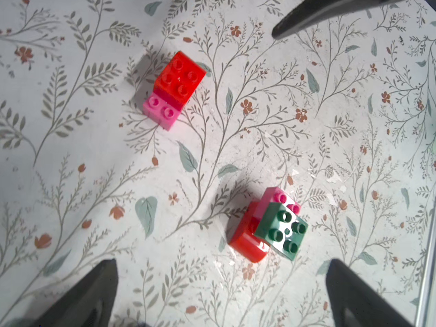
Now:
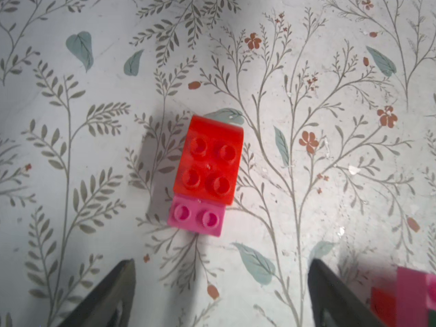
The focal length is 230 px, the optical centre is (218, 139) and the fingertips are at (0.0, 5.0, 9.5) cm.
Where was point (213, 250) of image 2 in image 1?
[163, 139]
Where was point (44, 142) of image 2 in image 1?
[77, 28]
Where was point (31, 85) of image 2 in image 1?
out of view
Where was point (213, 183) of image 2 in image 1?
[179, 87]
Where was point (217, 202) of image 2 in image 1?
[177, 103]
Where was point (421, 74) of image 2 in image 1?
[333, 100]
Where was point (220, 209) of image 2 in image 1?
[177, 110]
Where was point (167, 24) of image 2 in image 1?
out of view
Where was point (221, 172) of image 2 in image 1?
[185, 84]
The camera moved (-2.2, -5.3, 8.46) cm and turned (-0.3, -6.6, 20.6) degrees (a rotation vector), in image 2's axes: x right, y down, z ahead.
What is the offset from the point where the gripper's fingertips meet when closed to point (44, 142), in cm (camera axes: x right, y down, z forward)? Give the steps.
Same point in image 1: (77, 28)
Lens distortion: small, but non-square pixels can throw off triangulation
Depth ≈ 15.0 cm
Right of the camera = (x - centre x) · depth / focal length = (44 - 218) · 15.0 / 230 = -11.3 cm
Down from the camera = (y - centre y) · depth / focal length = (142 - 139) · 15.0 / 230 = 0.2 cm
From the fingertips = (right, down, depth) - fingertips = (-11.3, 0.2, 15.0) - (0.0, 5.0, 9.5) = (-11.3, -4.8, 5.5) cm
Between the fingers? no
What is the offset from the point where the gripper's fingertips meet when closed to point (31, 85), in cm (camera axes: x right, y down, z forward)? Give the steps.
Same point in image 1: out of view, so can't triangulate
Depth ≈ 15.8 cm
Right of the camera ≈ -12.9 cm
Down from the camera ≈ -3.5 cm
From the fingertips = (right, down, depth) - fingertips = (-12.9, -3.5, 15.8) - (0.0, 5.0, 9.5) = (-12.9, -8.5, 6.3) cm
Between the fingers? no
